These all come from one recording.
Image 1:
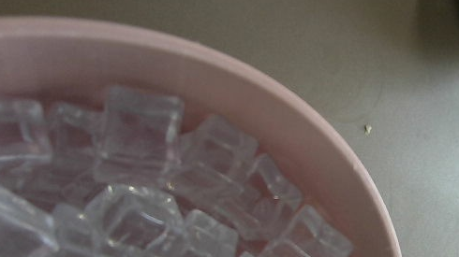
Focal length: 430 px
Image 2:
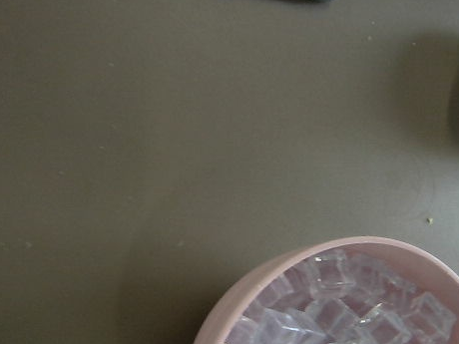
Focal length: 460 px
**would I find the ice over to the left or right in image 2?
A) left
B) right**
B

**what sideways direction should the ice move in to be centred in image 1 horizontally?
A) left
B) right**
B

